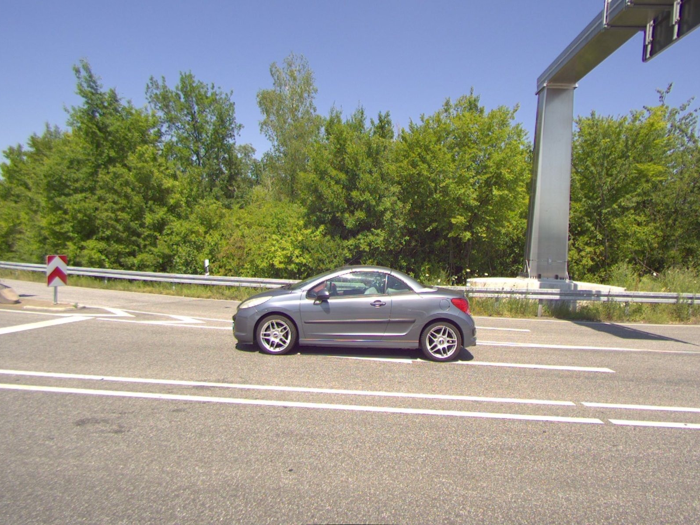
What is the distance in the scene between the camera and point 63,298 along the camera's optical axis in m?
13.5

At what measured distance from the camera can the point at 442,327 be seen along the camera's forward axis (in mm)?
6647

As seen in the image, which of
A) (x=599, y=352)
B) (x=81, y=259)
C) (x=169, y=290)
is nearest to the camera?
(x=599, y=352)

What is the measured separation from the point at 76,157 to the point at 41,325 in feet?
52.6

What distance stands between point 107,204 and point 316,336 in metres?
16.5

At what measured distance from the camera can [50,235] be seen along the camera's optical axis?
21.1 metres

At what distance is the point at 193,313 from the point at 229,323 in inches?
73.2

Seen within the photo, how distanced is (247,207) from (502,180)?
1268 cm

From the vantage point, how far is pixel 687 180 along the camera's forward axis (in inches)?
781

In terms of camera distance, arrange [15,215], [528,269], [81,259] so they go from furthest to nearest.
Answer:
1. [15,215]
2. [81,259]
3. [528,269]

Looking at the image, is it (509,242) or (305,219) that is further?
(509,242)

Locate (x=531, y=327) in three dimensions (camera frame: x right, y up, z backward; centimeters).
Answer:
(447, -154, -1052)

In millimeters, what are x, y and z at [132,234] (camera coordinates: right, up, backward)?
(-10397, 1289, -20680)

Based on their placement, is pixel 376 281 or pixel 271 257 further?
pixel 271 257

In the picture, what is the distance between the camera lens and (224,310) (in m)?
12.1

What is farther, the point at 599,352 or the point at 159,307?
the point at 159,307

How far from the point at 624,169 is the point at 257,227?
16609 mm

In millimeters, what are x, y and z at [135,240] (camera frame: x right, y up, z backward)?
(-9698, 953, -19576)

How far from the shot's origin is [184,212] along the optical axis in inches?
772

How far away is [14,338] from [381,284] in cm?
620

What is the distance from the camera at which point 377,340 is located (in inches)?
259

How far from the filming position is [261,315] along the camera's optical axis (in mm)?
6560

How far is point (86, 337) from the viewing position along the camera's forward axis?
7484 millimetres
